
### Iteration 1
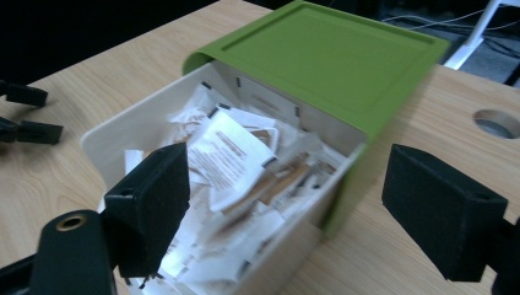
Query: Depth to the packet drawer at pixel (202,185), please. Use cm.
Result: 16.7
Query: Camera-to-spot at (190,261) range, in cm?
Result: 15.3
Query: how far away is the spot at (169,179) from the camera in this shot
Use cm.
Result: 8.0
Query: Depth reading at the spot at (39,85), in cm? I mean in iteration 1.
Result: 41.4
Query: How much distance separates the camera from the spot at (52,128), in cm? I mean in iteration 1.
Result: 30.6

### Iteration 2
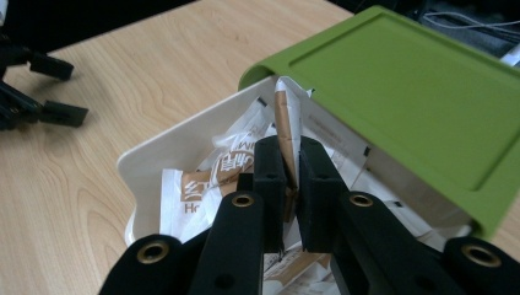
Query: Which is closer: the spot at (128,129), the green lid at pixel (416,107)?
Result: green lid at pixel (416,107)

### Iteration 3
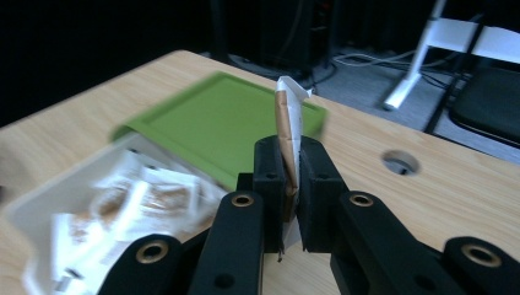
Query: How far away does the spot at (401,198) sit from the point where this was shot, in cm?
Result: 32.2
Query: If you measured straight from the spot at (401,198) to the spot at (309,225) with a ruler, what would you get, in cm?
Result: 29.0
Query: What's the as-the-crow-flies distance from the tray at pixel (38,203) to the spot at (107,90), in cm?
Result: 38.9

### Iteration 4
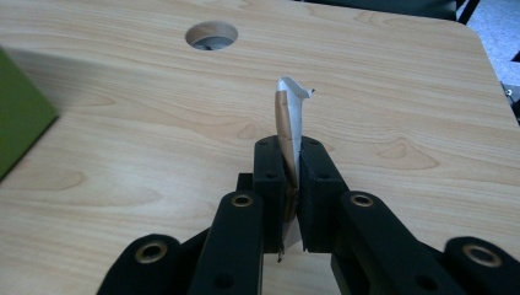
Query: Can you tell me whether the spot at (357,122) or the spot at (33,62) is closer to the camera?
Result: spot at (357,122)
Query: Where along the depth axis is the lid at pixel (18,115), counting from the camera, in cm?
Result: 16.2
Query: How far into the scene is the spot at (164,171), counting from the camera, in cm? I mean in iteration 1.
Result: 7.7
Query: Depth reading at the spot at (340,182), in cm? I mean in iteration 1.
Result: 14.1
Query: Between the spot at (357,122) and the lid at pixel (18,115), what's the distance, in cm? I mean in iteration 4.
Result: 21.8
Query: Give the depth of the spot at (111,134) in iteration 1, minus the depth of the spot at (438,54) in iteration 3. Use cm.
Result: -148.7
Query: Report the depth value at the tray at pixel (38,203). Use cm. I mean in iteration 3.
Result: 20.1
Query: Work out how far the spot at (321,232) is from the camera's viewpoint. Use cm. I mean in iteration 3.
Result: 8.1
